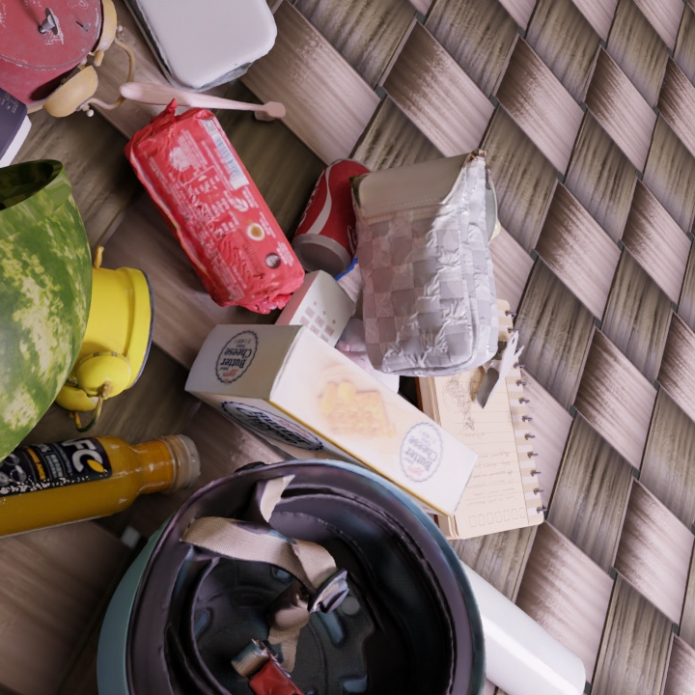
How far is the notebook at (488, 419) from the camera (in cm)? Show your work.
Edge pixels: (497, 299), (534, 526)
Actual size across the line of sight: about 21.4 cm
Size in the image = sqrt((534 - 497)^2 + (526 - 299)^2) = 230 px
Focal length: about 890 px
Depth = focal length * actual size / size in the image = 890 * 21.4 / 230 = 82.8 cm
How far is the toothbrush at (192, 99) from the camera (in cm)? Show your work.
Edge pixels: (119, 89), (285, 113)
Actual size across the line of sight: about 13.2 cm
Size in the image = sqrt((285 - 119)^2 + (113 - 89)^2) = 168 px
Depth = focal length * actual size / size in the image = 890 * 13.2 / 168 = 69.9 cm
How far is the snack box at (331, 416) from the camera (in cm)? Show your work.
Edge pixels: (204, 340), (468, 483)
Actual size across the line of sight: about 22.2 cm
Size in the image = sqrt((468 - 204)^2 + (483 - 340)^2) = 300 px
Depth = focal length * actual size / size in the image = 890 * 22.2 / 300 = 65.9 cm
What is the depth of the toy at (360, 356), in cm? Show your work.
Edge pixels: (342, 332), (399, 377)
Actual size across the line of sight: about 6.3 cm
Size in the image = sqrt((399 - 342)^2 + (377 - 332)^2) = 73 px
Depth = focal length * actual size / size in the image = 890 * 6.3 / 73 = 76.8 cm
